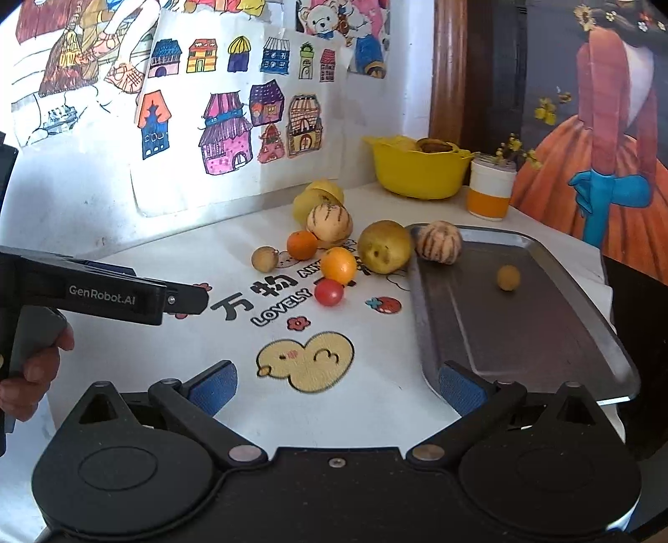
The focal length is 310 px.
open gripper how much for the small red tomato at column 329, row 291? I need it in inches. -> Around 0.9 in.
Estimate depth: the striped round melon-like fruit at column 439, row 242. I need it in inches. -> Around 12.0 in.
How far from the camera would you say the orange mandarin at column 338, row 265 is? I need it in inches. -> Around 10.6 in.
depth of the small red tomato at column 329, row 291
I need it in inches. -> Around 9.9 in.
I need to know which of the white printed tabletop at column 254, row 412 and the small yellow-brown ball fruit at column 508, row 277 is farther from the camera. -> The small yellow-brown ball fruit.
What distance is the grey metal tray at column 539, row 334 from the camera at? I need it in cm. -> Around 22.7 cm.
